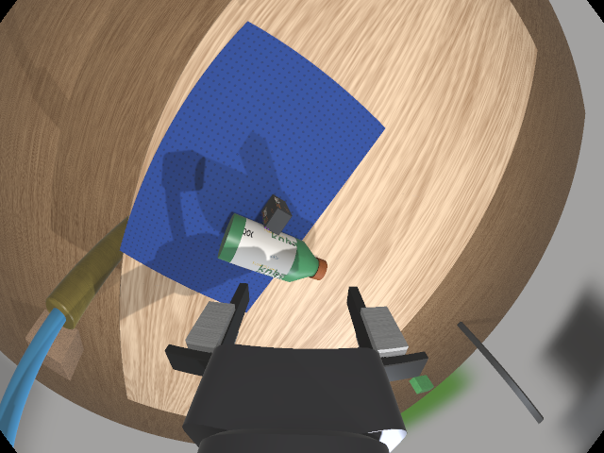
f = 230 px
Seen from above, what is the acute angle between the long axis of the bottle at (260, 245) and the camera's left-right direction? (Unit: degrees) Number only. 29
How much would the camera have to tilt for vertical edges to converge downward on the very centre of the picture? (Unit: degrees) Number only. 27
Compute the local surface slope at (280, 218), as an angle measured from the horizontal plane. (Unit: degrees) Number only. 0
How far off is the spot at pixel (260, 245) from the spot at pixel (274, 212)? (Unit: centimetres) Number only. 4
